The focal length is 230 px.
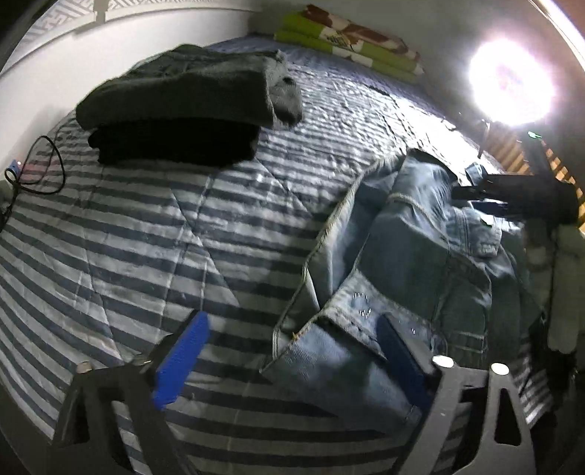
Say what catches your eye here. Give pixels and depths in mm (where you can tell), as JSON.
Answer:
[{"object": "ring light", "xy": [512, 82]}, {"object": "black cable", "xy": [61, 174]}, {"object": "striped quilt", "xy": [124, 236], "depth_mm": 166}, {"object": "jeans", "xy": [420, 247]}, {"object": "white wall", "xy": [49, 69]}]

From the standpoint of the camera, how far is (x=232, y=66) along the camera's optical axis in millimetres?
188

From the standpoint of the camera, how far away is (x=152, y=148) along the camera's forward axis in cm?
21.2

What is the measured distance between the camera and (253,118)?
18.6cm

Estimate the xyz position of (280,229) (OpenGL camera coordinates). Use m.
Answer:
(-0.011, 0.007, -0.208)

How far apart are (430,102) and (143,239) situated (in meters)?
1.103

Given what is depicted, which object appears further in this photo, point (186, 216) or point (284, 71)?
point (284, 71)

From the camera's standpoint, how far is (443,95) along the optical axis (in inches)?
38.53

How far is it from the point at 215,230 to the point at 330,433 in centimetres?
19.1

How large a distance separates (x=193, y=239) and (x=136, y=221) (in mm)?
64

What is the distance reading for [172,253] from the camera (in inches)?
6.72

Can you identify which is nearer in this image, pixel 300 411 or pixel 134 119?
pixel 300 411

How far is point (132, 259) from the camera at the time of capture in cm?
15.7

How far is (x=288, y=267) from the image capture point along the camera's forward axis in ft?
0.619

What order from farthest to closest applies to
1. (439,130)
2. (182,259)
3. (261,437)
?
(439,130) → (182,259) → (261,437)

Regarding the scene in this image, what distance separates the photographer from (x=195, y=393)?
0.384 ft

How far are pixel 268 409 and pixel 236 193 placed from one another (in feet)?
0.629

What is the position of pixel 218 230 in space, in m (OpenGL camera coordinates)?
(-0.065, 0.006, -0.193)
